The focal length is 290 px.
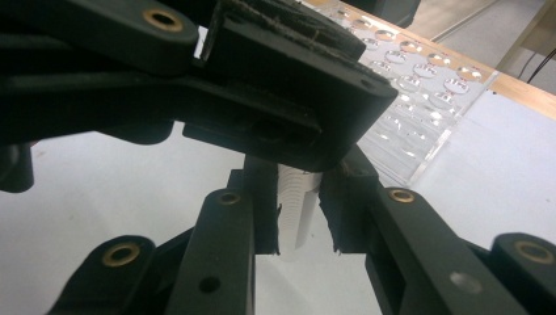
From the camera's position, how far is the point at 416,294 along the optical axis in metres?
0.062

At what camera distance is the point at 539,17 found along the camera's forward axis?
1.087 m

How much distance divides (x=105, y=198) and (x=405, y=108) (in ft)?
0.718

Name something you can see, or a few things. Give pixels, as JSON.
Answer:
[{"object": "clear tube", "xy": [295, 202]}]

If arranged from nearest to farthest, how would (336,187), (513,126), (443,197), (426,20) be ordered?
(336,187)
(443,197)
(513,126)
(426,20)

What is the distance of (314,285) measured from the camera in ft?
0.567

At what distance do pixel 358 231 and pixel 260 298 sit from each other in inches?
3.91

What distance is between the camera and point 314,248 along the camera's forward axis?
0.616ft

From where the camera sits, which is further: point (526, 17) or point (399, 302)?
point (526, 17)

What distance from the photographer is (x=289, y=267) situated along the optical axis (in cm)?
17.9

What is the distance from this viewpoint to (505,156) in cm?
25.7

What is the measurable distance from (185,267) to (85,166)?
0.201m

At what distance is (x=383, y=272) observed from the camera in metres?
0.083

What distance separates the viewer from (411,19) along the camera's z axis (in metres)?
1.771

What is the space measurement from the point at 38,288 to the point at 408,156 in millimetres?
251

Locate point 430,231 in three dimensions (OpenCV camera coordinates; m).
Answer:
(0.038, 0.018, 0.070)

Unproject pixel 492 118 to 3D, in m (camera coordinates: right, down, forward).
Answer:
(0.220, -0.039, 0.290)

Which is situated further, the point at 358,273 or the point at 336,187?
the point at 358,273
